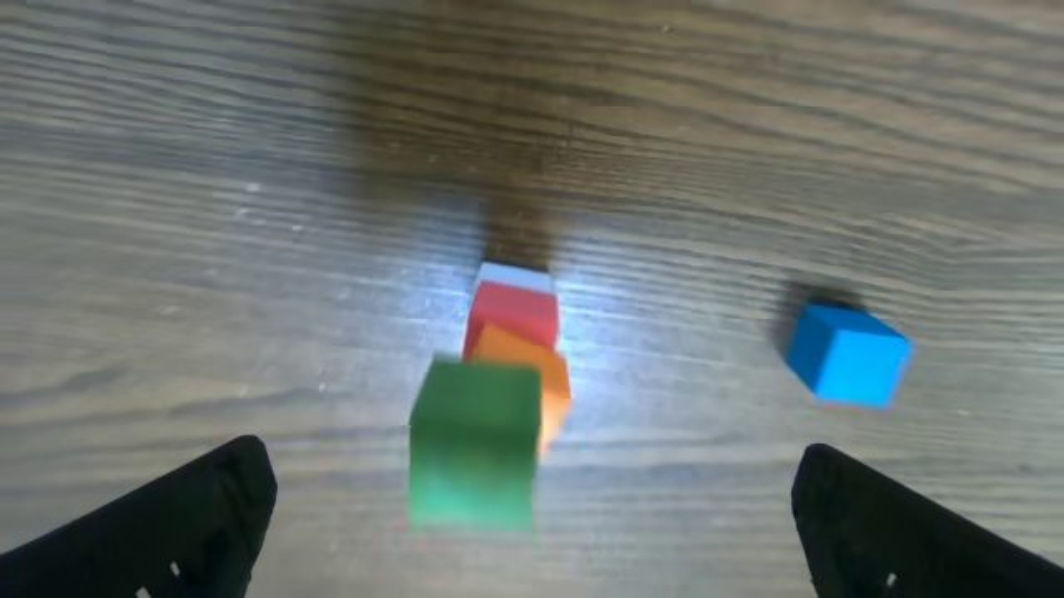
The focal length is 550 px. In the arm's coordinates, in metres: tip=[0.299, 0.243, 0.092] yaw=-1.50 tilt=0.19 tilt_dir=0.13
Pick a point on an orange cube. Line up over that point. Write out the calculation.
Orange cube: pixel (501, 348)
Going straight down, the gripper lands at: (531, 460)
Offset right in the picture ≈ -0.009 m
Offset up in the picture ≈ 0.006 m
Picture right, in the arm's axes = (cos(yaw), sin(yaw)) = (cos(-1.50), sin(-1.50)) = (0.071, -0.997)
Picture up, in the arm's axes = (-sin(yaw), cos(yaw)) = (0.997, 0.071)
Move = offset right × picture right + offset up × picture up = -0.009 × (0.071, -0.997) + 0.006 × (0.997, 0.071) = (0.005, 0.009) m
Target = tip + move = (0.299, 0.243) + (0.005, 0.009) = (0.304, 0.252) m
Distance to move = √(0.005² + 0.009²) = 0.010 m
Lined up before moving (within 0.02 m)? 0.010 < 0.02, so yes
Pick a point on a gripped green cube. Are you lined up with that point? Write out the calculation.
Gripped green cube: pixel (474, 417)
Going straight down, the gripper lands at: (531, 460)
Offset right in the picture ≈ -0.011 m
Offset up in the picture ≈ 0.006 m
Picture right, in the arm's axes = (cos(yaw), sin(yaw)) = (cos(-1.50), sin(-1.50)) = (0.071, -0.997)
Picture up, in the arm's axes = (-sin(yaw), cos(yaw)) = (0.997, 0.071)
Move = offset right × picture right + offset up × picture up = -0.011 × (0.071, -0.997) + 0.006 × (0.997, 0.071) = (0.005, 0.011) m
Target = tip + move = (0.299, 0.243) + (0.005, 0.011) = (0.304, 0.254) m
Distance to move = √(0.005² + 0.011²) = 0.012 m
Lined up (within 0.02 m)? 0.012 < 0.02, so yes
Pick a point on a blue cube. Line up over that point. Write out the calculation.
Blue cube: pixel (848, 356)
Going straight down, the gripper lands at: (531, 460)
Offset right in the picture ≈ 0.107 m
Offset up in the picture ≈ -0.010 m (measured in the arm's xy plane; from this camera angle, the point appears above the landing spot)
Picture right, in the arm's axes = (cos(yaw), sin(yaw)) = (cos(-1.50), sin(-1.50)) = (0.071, -0.997)
Picture up, in the arm's axes = (-sin(yaw), cos(yaw)) = (0.997, 0.071)
Move = offset right × picture right + offset up × picture up = 0.107 × (0.071, -0.997) + (-0.010) × (0.997, 0.071) = (-0.002, -0.107) m
Target = tip + move = (0.299, 0.243) + (-0.002, -0.107) = (0.297, 0.136) m
Distance to move = √((-0.002)² + (-0.107)²) = 0.107 m
Lined up before moving (within 0.02 m)? 0.107 ≥ 0.02, so no
